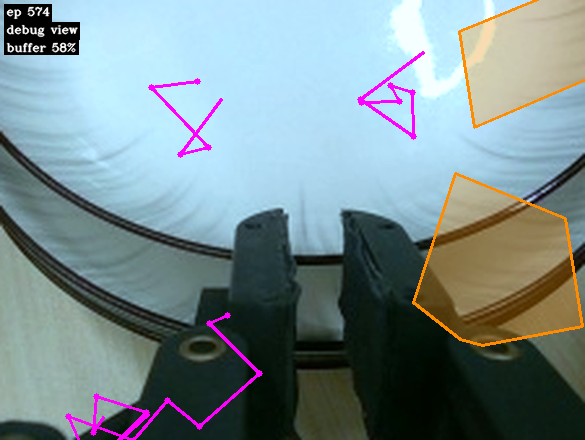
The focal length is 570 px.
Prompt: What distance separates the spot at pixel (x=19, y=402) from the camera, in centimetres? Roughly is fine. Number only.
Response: 14

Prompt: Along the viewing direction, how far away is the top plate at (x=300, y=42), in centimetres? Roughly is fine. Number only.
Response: 18

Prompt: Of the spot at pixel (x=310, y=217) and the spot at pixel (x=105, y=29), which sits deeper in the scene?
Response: spot at pixel (x=105, y=29)

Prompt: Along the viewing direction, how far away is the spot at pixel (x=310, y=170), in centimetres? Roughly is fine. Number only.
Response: 16

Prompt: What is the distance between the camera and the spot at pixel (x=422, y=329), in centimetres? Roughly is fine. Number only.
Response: 7

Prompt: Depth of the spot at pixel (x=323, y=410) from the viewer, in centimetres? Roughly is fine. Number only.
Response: 14

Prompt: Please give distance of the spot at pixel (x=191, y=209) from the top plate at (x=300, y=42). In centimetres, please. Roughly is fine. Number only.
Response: 7

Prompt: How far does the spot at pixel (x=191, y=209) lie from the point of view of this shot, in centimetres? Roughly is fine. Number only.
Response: 15

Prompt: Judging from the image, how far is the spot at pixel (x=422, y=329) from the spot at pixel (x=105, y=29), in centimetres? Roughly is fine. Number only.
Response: 14

